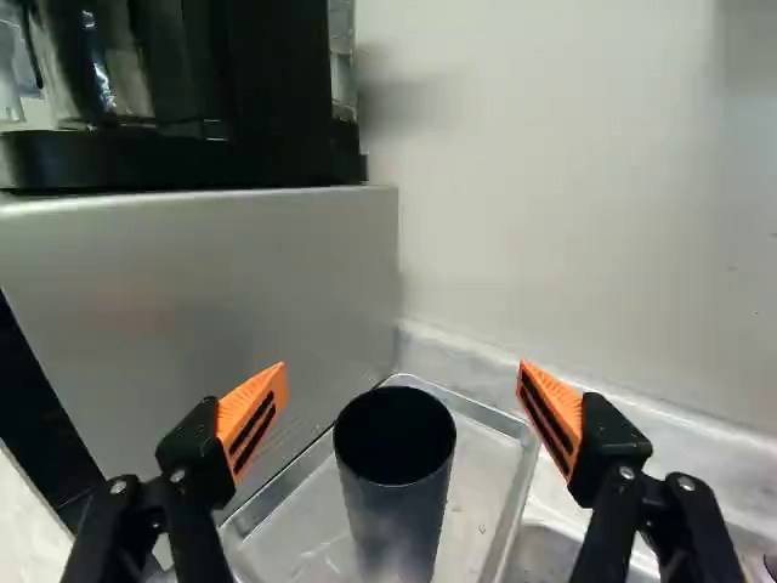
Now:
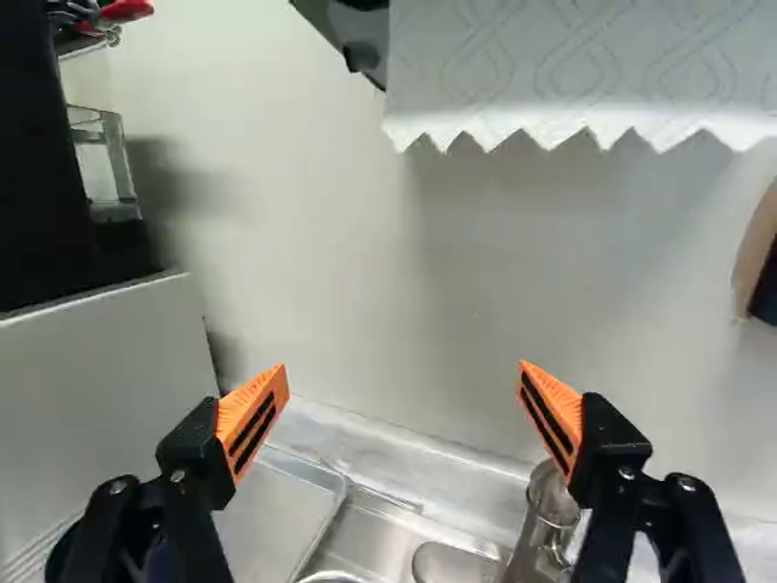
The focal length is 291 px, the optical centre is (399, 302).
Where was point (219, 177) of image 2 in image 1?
[427, 86]
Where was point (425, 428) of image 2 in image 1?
[643, 385]
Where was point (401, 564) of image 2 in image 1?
hidden
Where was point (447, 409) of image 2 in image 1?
[686, 364]
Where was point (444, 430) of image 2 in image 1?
[673, 390]
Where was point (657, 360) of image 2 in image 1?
out of view
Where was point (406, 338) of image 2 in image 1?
[649, 270]
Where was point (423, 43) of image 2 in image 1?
out of view
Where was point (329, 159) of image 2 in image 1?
[591, 42]
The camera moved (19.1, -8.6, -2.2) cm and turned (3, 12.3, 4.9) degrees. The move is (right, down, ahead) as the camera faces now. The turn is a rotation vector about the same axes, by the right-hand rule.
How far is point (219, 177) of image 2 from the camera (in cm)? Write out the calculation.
In image 1: (427, 86)
Lens distortion: small
Without the rotation = (427, 86) rotated by (-3, -12.3, -4.9) degrees = (347, 108)
Disparity in x = 347 - 219 = 128 px
Pixels from centre = 347 - 399 = -52 px
Depth = (focal length · move right - pixels from centre · move ahead) / disparity = (291 · 19.1 - (-52) · (-2.2)) / 128 = (5558.1 - 114.4) / 128 = 5443.7 / 128 = 42.5 cm
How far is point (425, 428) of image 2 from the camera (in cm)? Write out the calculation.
In image 1: (643, 385)
Lens distortion: small
Without the rotation = (643, 385) rotated by (-3, -12.3, -4.9) degrees = (560, 373)
Disparity in x = 560 - 425 = 135 px
Pixels from centre = 560 - 399 = 161 px
Depth = (focal length · move right - pixels from centre · move ahead) / disparity = (291 · 19.1 - 161 · (-2.2)) / 135 = (5558.1 - (-354.2)) / 135 = 5912.3 / 135 = 43.8 cm
